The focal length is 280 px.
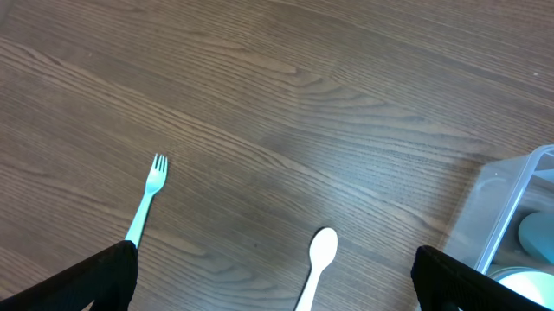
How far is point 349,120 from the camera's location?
0.383 metres

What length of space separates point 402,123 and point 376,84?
0.065 m

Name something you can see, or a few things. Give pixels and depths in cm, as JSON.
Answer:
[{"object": "spoon", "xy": [319, 258], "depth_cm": 36.1}]

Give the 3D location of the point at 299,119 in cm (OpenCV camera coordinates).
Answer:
(3.0, -5.1, 38.9)

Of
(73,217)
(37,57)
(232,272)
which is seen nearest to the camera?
(232,272)

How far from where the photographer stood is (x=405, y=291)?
1.165 feet

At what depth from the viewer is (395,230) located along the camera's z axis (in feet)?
1.193

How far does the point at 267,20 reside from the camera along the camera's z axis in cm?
40.8

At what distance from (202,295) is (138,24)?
40.5cm

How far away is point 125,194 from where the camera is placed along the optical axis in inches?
15.67

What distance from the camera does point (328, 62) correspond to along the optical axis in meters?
0.394

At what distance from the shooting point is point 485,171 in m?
0.362

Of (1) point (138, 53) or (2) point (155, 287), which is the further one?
(1) point (138, 53)

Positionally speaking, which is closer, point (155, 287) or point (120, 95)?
point (155, 287)

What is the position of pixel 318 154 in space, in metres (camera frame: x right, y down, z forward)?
(0.055, -0.003, 0.382)

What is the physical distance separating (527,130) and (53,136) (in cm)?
66.5

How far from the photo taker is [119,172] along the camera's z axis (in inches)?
15.82

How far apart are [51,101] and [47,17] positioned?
0.451 feet
